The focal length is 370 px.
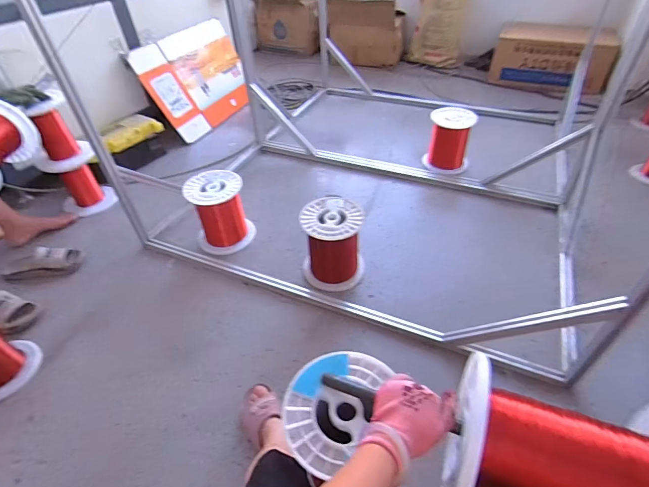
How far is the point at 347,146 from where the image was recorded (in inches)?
72.85

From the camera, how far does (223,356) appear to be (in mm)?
1064

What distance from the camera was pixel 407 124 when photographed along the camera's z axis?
1963 mm

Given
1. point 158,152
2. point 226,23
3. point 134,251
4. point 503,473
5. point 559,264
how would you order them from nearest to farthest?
1. point 503,473
2. point 559,264
3. point 134,251
4. point 158,152
5. point 226,23

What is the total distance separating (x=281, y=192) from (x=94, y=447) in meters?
1.071

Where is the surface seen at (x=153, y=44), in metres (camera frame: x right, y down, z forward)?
(-0.845, -0.989, 1.849)

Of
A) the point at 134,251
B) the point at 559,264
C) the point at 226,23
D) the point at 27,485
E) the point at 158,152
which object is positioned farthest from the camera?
the point at 226,23

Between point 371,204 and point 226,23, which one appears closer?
point 371,204

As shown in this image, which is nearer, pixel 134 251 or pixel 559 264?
pixel 559 264

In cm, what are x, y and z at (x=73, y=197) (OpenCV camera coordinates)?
(-104.5, -19.2, 156.0)

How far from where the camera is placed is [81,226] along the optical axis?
1440mm

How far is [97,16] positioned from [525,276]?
6.574 feet

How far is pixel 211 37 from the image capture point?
213.2 cm

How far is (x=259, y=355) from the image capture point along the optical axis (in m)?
1.051

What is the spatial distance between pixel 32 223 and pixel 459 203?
170.5 cm

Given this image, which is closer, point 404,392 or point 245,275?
point 404,392

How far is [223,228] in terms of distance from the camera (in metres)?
1.339

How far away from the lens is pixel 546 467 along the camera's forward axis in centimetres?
40.7

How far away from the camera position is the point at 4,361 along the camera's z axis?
983mm

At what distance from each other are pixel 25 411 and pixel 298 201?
108.3 cm

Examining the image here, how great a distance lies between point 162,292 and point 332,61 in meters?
1.801

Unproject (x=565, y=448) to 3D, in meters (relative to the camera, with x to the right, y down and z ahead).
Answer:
(0.267, 0.226, 0.399)

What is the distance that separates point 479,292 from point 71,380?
123.6 cm
